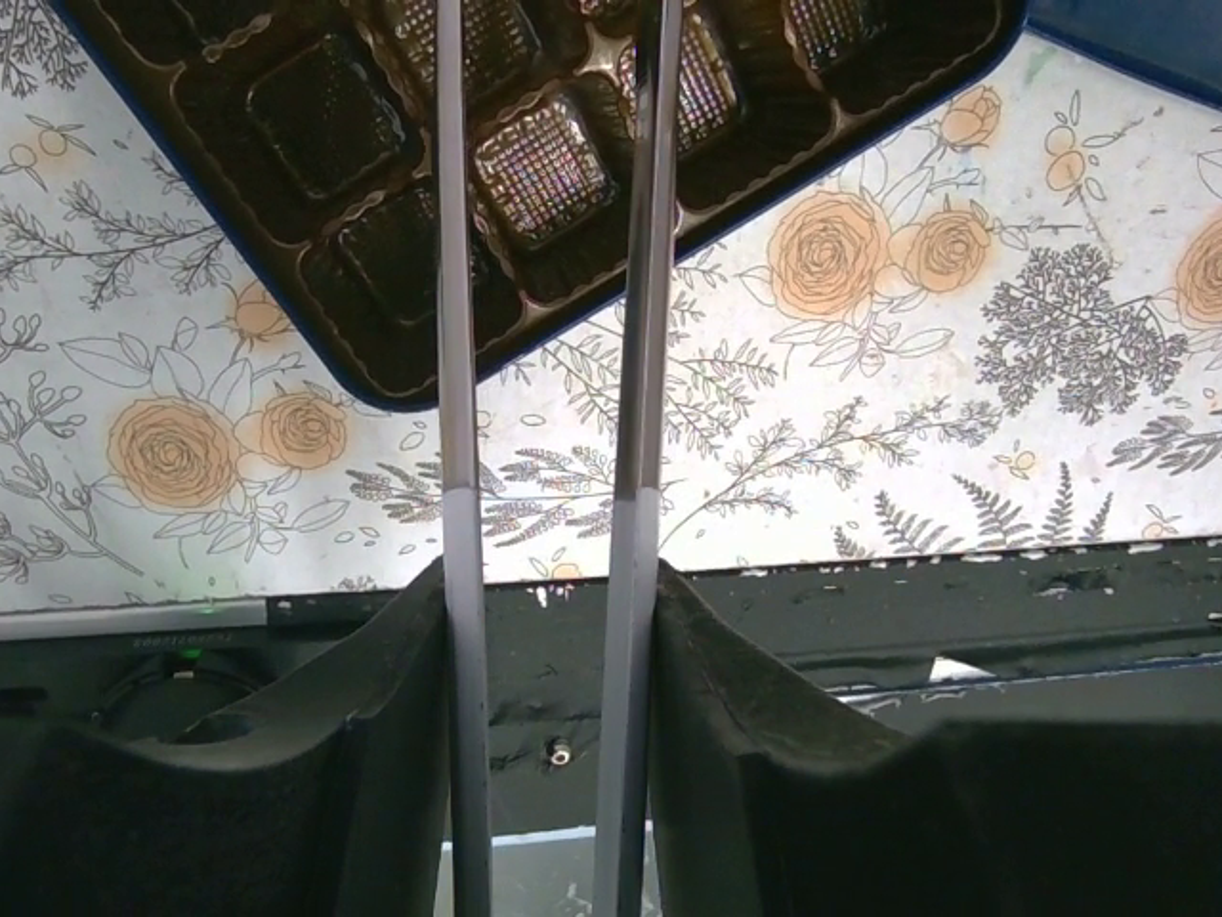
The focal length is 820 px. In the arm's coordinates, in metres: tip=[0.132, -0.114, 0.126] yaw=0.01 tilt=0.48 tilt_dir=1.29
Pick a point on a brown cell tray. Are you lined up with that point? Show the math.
Brown cell tray: pixel (277, 86)
Spot straight below the gripper: (502, 371)
Error right in the image ≈ -0.052 m
Error up in the image ≈ 0.082 m
Image right, in the arm's axes = (cos(yaw), sin(yaw)) = (cos(0.01), sin(0.01)) = (1.000, 0.010)
Image up, in the arm's axes = (-sin(yaw), cos(yaw)) = (-0.010, 1.000)
Move = error right × image right + error up × image up = -0.052 × (1.000, 0.010) + 0.082 × (-0.010, 1.000) = (-0.053, 0.081) m
New position = tip + move = (0.132, -0.114) + (-0.053, 0.081) = (0.079, -0.033) m
Length of the move = √((-0.053)² + 0.081²) = 0.097 m
Lined up (within 0.02 m)? 0.097 ≥ 0.02, so no
